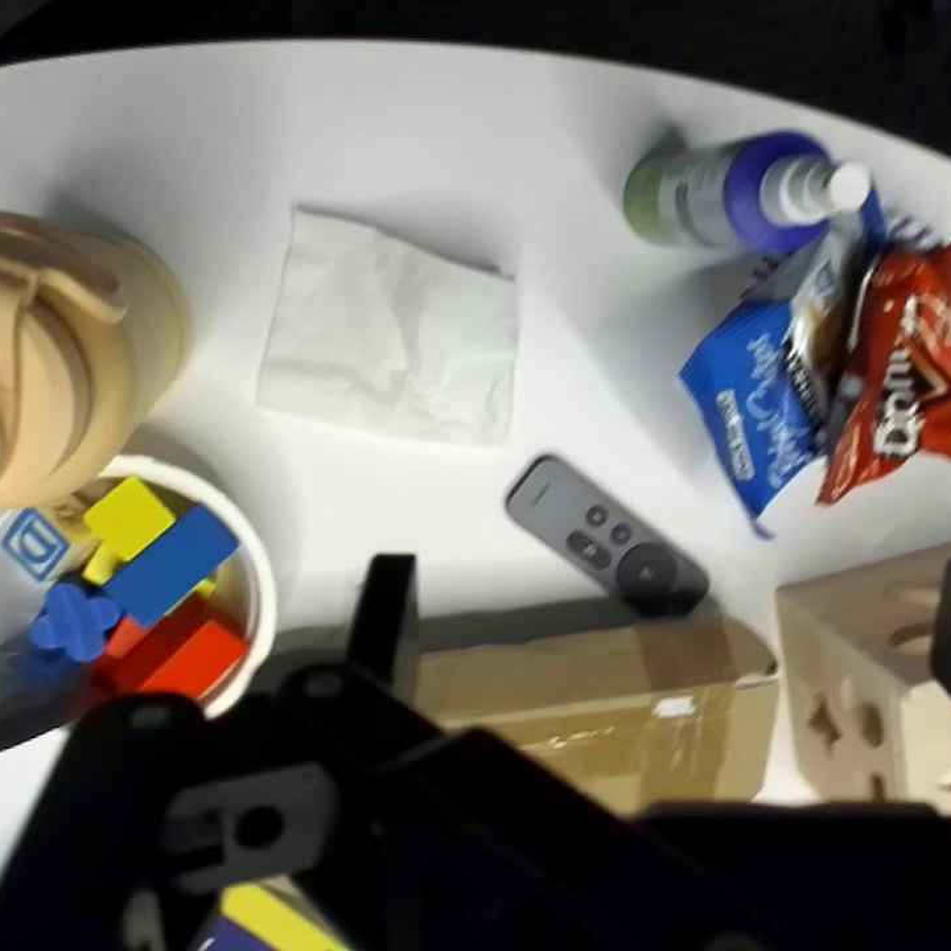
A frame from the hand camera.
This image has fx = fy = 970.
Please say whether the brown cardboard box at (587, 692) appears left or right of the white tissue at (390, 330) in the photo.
right
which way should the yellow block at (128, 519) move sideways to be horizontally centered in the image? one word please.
right
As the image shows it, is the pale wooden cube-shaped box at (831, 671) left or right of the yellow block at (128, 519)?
right
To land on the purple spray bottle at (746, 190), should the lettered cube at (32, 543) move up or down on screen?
up
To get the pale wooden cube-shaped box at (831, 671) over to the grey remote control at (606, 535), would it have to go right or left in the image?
left
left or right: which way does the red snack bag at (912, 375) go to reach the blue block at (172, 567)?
left
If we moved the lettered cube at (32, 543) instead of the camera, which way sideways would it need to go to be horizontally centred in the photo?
right
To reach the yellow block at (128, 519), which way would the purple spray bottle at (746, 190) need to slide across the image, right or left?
left
